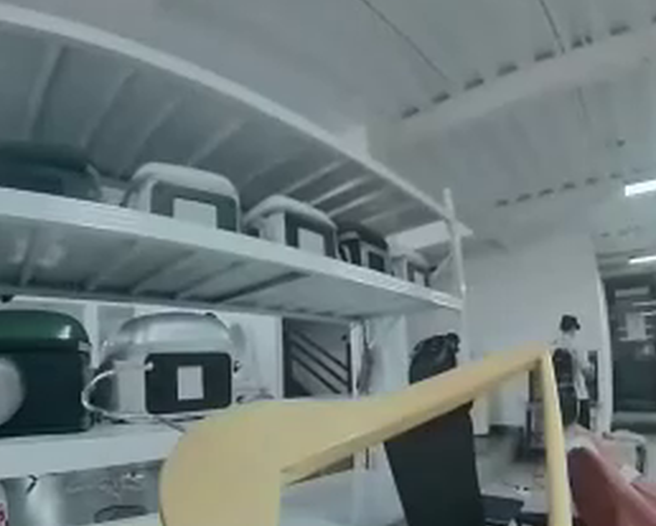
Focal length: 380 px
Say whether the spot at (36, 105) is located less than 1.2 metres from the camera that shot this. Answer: yep
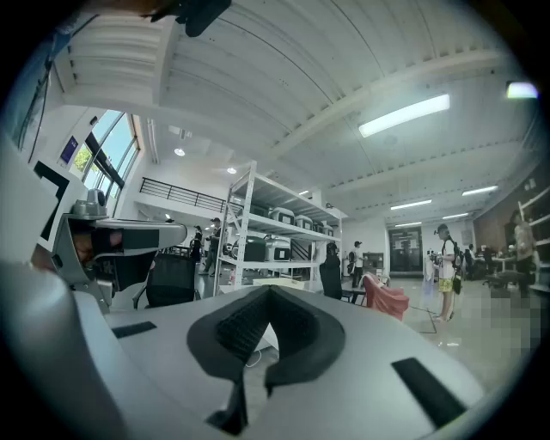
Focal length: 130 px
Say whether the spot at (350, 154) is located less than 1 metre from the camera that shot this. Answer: nope
